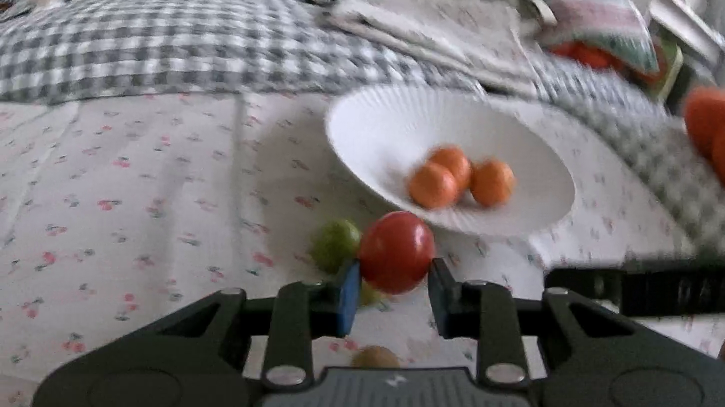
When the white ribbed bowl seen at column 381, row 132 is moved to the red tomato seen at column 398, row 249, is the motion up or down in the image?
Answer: Down.
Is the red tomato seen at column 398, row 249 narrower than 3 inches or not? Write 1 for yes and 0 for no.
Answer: 1
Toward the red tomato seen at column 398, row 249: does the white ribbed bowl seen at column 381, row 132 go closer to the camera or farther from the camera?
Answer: Closer.
